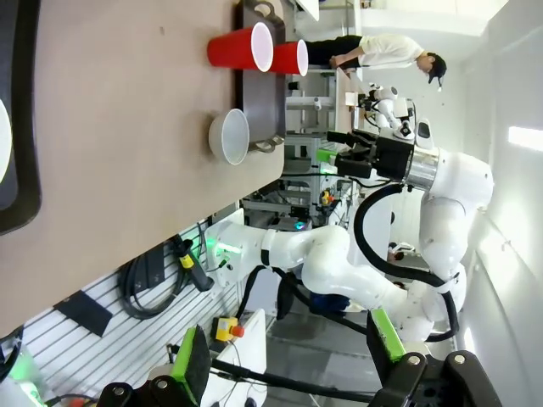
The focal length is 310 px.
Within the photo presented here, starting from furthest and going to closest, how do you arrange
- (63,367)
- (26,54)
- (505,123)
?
(505,123) > (63,367) > (26,54)

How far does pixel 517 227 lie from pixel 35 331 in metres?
3.466

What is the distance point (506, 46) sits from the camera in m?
2.245

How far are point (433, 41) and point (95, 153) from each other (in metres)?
4.028

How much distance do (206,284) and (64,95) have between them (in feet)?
2.252

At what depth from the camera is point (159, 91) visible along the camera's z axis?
0.487 meters

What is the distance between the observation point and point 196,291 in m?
0.962

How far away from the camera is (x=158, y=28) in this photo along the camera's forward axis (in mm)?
439

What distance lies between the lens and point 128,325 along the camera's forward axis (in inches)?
27.23

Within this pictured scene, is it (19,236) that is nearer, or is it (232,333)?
(19,236)

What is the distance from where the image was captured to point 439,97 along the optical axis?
359.3 cm

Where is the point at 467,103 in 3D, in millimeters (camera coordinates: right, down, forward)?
(2872, -1519, 3516)

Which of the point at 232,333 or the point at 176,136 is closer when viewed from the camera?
the point at 176,136

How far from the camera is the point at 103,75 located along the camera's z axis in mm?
359

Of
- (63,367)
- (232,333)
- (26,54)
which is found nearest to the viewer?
(26,54)

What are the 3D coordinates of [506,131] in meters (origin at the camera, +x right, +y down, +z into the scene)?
(2.620, -0.861, 2.539)

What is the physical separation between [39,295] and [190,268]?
51.3cm

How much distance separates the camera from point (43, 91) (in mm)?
271

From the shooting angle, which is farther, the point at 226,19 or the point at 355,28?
the point at 355,28

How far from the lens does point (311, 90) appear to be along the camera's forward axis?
9.607 feet

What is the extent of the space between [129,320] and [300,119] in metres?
2.402

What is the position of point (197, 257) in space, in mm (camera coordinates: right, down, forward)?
(-202, 141, 896)

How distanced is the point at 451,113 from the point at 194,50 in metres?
4.278
